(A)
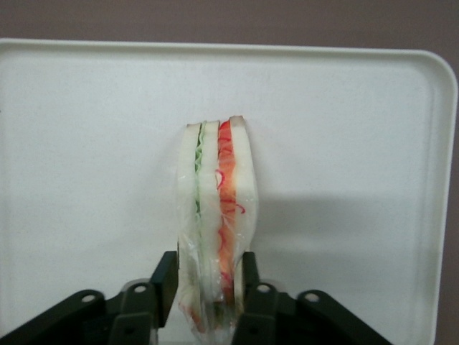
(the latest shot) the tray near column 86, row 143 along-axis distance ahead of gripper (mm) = 73
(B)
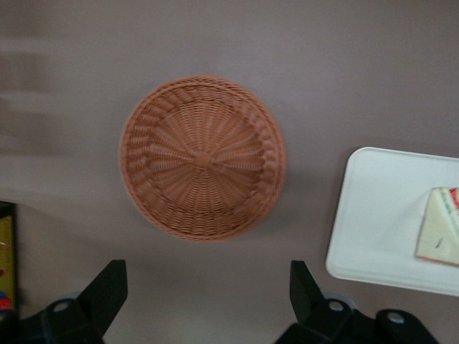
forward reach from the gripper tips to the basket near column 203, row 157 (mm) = 371
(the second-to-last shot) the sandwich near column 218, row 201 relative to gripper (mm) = right: 5, up: 38, forward: 4
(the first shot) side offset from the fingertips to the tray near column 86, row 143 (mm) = left: 104
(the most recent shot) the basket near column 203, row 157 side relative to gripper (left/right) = left
